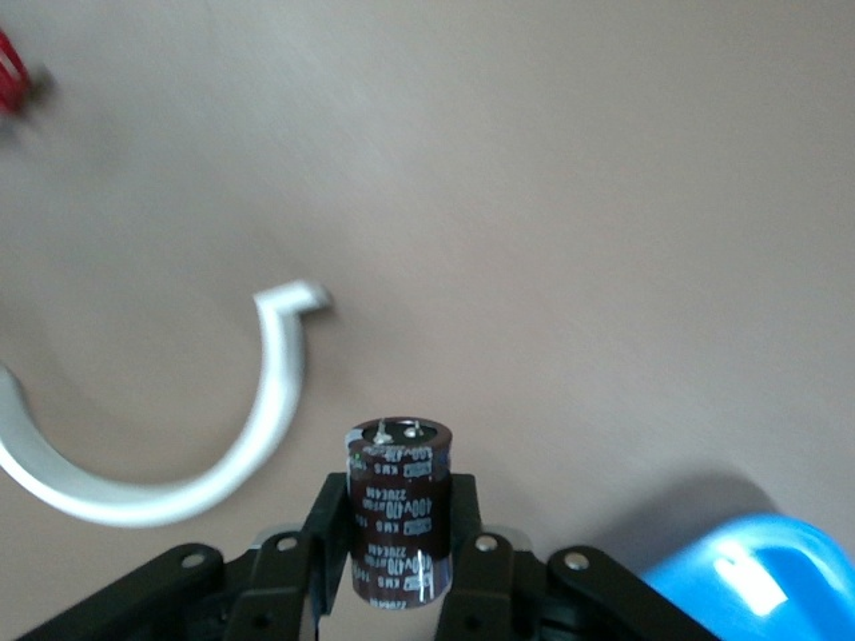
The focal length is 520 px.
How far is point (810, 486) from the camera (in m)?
0.250
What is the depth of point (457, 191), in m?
0.252
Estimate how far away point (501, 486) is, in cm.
25.8
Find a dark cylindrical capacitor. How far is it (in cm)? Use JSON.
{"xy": [398, 457], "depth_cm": 13.7}
